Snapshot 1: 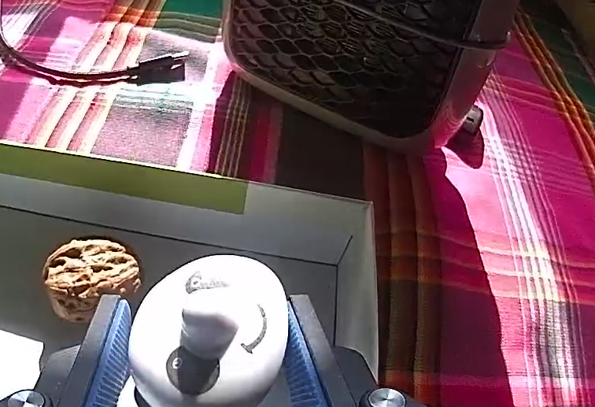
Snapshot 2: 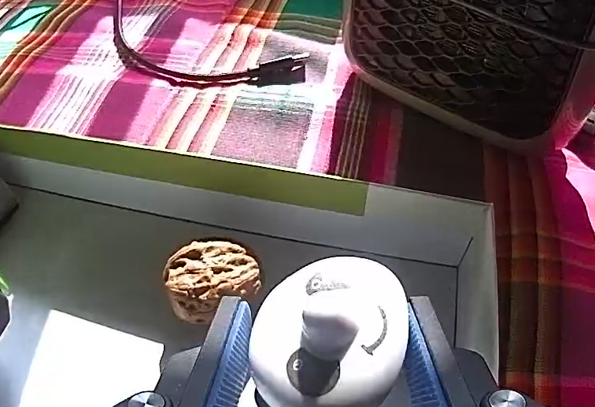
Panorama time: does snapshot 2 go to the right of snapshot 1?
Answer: no
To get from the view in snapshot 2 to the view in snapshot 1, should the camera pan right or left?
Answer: right
